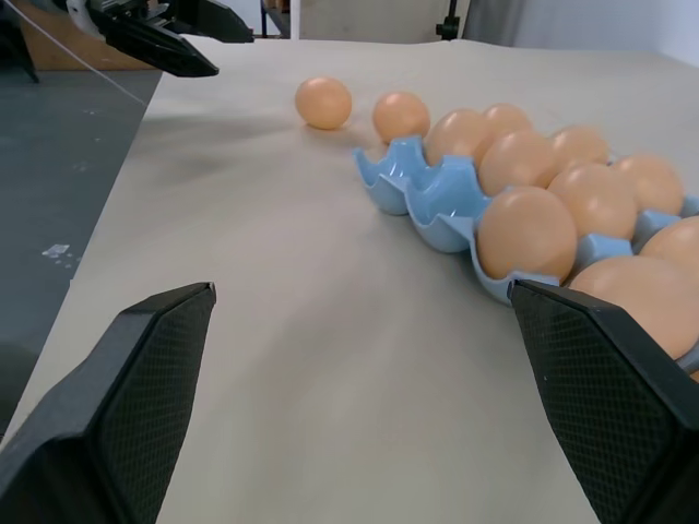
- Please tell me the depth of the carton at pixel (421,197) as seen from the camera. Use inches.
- Maybe 9.4 inches.
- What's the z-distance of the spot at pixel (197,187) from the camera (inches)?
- The depth is 10.8 inches.
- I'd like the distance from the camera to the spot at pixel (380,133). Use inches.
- Close to 13.4 inches.
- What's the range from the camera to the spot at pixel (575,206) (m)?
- About 0.206 meters.
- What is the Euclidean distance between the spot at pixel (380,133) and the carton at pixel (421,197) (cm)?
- Estimated: 12.1 centimeters.
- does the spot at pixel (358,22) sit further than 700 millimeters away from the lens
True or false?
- True.
